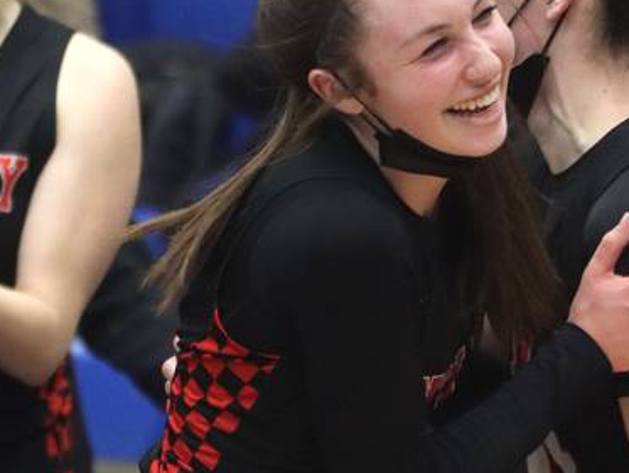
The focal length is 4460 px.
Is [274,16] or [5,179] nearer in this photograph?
[274,16]

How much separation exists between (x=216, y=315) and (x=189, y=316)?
137 millimetres

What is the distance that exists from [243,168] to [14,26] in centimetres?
189

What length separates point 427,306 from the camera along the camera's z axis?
493 centimetres

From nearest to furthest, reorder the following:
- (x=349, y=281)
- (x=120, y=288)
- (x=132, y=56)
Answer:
(x=349, y=281) → (x=120, y=288) → (x=132, y=56)

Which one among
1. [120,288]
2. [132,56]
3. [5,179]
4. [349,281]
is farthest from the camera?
[132,56]

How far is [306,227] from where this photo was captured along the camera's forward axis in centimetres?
459

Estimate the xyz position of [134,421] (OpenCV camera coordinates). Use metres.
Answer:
(-0.43, 0.44, 10.69)

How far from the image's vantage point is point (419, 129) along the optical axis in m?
4.79

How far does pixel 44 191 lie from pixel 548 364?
1.71 metres

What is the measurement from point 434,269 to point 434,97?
27cm

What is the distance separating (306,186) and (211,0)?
27.3 ft

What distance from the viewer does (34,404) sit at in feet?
21.8

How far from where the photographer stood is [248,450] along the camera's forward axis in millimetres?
4869

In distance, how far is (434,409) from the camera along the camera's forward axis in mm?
5234

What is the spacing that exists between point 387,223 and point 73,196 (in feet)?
6.00

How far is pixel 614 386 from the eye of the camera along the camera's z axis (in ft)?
16.1

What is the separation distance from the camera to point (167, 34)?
13074 mm

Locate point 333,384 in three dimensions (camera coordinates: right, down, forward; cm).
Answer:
(2, 15, 460)

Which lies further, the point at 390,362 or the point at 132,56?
the point at 132,56

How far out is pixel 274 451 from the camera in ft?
15.9

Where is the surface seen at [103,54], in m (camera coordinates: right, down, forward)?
(-0.31, -0.27, 6.65)

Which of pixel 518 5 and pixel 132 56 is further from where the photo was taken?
pixel 132 56
